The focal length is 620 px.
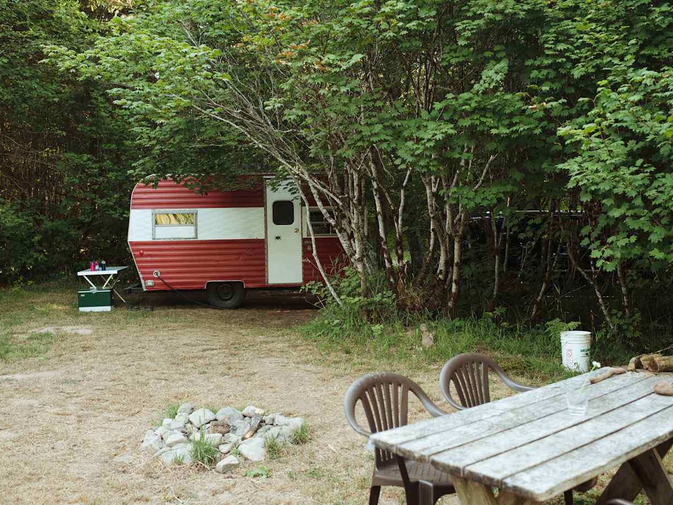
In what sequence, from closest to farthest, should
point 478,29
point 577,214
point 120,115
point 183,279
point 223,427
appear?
point 223,427
point 478,29
point 577,214
point 183,279
point 120,115

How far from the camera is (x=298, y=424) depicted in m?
4.36

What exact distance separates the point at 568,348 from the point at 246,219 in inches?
248

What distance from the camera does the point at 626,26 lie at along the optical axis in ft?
17.8

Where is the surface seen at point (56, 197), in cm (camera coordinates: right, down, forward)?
(-660, -129, 1454)

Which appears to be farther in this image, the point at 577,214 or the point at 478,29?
the point at 577,214

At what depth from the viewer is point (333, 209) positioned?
873 centimetres

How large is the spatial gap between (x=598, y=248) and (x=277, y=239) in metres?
6.03

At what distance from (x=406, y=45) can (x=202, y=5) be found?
8.25 feet

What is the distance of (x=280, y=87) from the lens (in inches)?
275

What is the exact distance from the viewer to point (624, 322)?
671 centimetres

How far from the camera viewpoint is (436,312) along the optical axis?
7856 mm

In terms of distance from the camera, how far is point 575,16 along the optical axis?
584 centimetres

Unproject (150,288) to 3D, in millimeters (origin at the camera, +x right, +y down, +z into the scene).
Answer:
(-3246, 631, 10775)

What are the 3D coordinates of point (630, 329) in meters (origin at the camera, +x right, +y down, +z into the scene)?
(3.13, 0.82, 6.64)

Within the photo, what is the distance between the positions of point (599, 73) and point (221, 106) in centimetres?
423

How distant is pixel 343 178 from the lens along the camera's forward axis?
9.03m

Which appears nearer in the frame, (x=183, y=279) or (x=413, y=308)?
(x=413, y=308)

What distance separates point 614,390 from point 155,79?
25.7ft

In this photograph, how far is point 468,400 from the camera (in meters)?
3.36

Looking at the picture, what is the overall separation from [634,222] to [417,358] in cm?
263

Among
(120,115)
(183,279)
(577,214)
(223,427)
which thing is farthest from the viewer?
(120,115)

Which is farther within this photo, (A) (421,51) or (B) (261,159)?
(B) (261,159)
